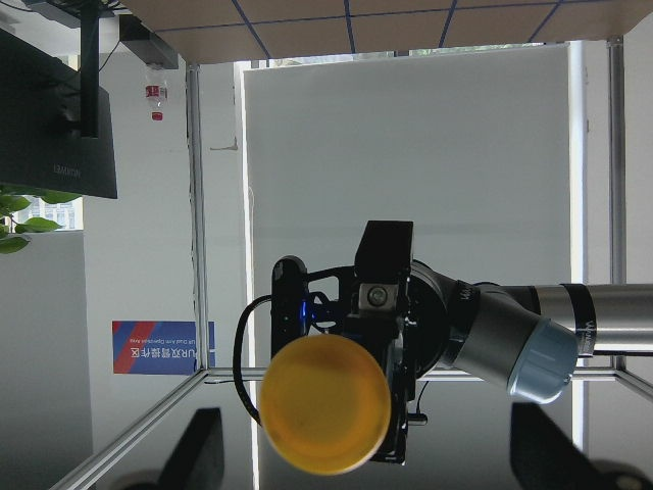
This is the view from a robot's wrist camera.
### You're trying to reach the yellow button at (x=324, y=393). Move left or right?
Left.

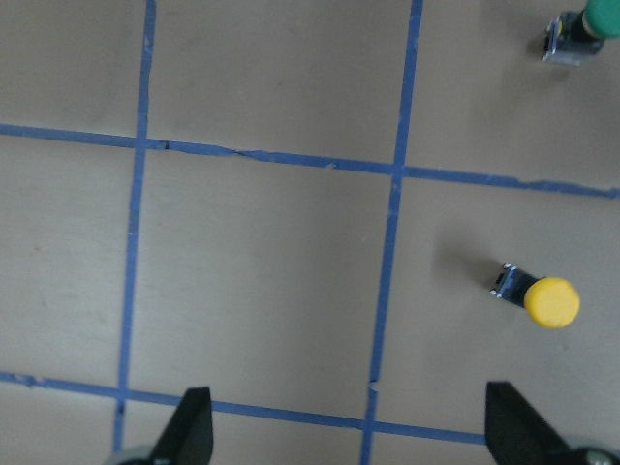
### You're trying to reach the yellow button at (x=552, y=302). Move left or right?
Right.

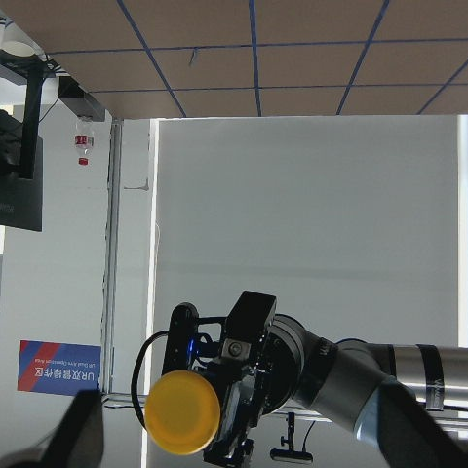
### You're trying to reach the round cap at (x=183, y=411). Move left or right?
Left.

